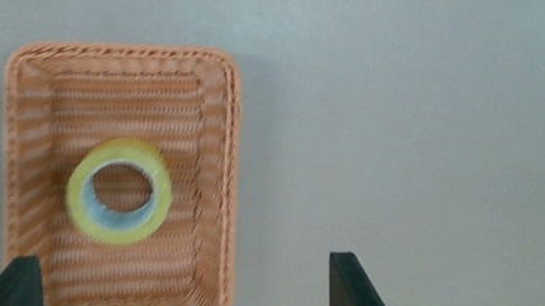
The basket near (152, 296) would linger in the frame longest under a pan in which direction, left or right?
left
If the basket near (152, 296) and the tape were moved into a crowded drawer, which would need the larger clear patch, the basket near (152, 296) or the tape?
the basket
